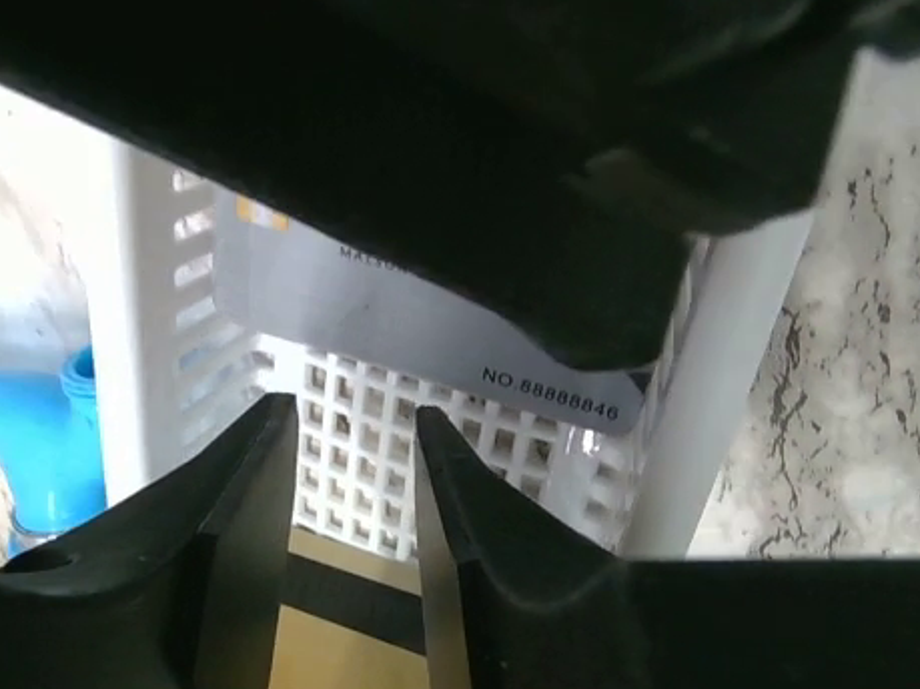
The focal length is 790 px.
**Of two statements, 'the white basket seen at x=179, y=369 is left of the centre' and 'the white basket seen at x=179, y=369 is right of the centre', which is false, the first or the second?**
the second

**If you were aiming the camera, would you swing it left or right to put the silvery-white card seen at x=299, y=287 dead centre?**
left

**Does the right side of the frame lie nearer to the white basket seen at x=179, y=369 than the left side does?**
no

**Suppose the robot wants the silvery-white card seen at x=299, y=287 to leave its view as fast as possible. Should it rotate the camera left or right?**
right

